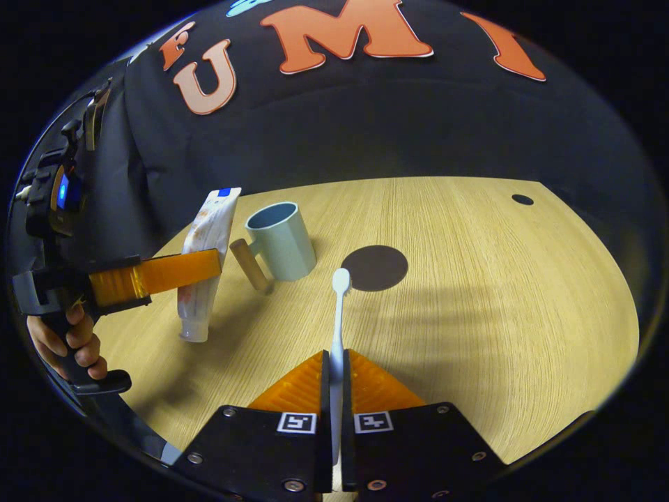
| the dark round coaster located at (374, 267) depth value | 29 cm. |
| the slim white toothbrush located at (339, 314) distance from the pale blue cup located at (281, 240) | 15 cm. |
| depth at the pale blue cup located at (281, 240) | 27 cm. |
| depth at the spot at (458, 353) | 17 cm. |
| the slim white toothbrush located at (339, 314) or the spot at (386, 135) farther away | The spot at (386, 135). |
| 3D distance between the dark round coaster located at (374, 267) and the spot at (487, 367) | 20 cm. |
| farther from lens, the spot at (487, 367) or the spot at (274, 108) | The spot at (274, 108). |
